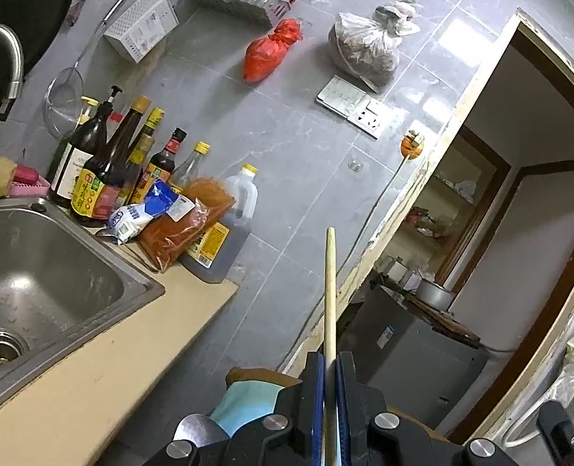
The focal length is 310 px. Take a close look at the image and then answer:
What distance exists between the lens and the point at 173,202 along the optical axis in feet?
2.02

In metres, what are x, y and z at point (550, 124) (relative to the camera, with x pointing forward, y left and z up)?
(1.218, -1.442, 0.712)

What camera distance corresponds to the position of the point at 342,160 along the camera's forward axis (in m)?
0.70

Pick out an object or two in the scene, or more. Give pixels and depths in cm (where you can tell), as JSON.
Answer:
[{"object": "thin pale wooden chopstick", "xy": [329, 314]}, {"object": "steel sink", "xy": [81, 243], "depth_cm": 46.7}]

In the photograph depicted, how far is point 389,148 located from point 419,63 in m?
0.26

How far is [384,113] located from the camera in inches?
26.61

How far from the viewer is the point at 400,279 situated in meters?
1.91

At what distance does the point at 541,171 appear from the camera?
1451 millimetres

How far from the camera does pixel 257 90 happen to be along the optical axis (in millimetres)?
698

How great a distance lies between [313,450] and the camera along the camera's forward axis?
0.06 meters

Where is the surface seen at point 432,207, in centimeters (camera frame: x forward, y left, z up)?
(202.8, -101.5, 20.4)

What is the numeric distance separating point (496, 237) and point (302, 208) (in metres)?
1.59

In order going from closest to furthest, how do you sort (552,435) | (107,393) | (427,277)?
(552,435) < (107,393) < (427,277)

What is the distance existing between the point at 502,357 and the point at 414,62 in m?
1.23

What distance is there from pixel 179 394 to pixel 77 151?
675 millimetres

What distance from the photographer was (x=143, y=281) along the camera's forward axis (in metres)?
0.47

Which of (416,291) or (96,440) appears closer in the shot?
(96,440)

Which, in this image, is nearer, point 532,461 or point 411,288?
point 532,461
